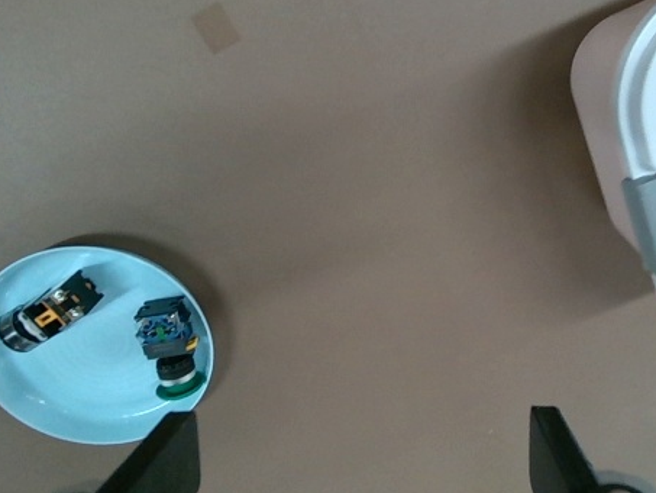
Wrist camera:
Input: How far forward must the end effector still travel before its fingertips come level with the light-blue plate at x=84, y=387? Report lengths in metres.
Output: Approximately 0.307 meters
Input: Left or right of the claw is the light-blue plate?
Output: Left
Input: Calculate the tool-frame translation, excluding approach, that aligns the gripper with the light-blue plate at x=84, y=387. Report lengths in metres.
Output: 0.265 meters left and 0.122 meters down
